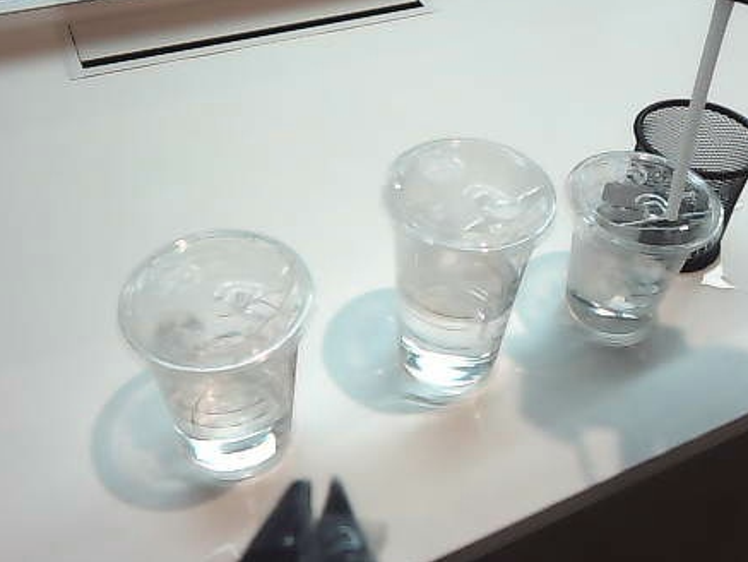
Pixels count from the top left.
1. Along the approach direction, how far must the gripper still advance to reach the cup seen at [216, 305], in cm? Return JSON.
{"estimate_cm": 24.9}
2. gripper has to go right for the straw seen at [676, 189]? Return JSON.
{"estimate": true}
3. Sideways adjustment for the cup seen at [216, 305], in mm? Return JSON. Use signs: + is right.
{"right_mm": -81}
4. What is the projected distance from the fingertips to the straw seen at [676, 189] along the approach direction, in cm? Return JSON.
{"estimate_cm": 33.4}
